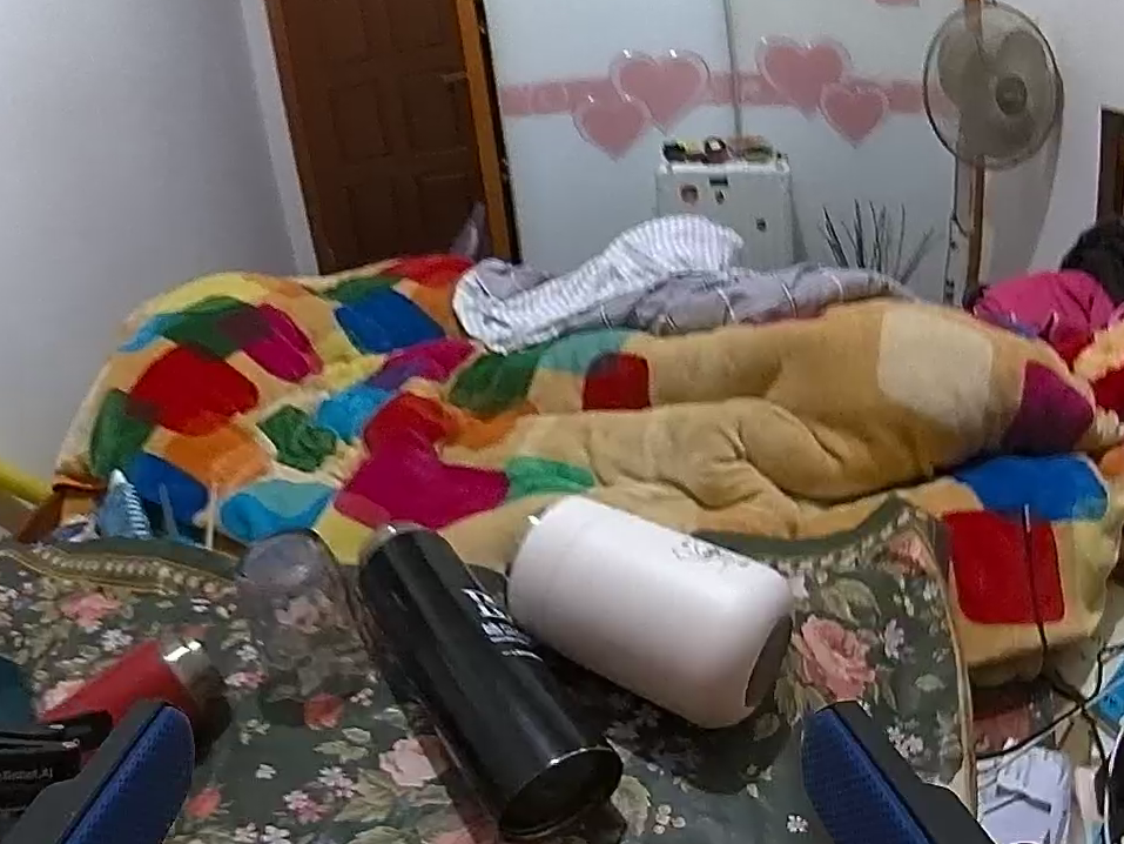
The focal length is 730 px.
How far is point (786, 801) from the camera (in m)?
0.304
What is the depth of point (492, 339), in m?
1.029
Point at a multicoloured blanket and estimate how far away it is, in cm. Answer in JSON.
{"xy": [262, 404], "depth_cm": 89.7}
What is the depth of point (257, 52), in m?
2.453
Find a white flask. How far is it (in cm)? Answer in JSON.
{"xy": [686, 622], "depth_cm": 31.6}
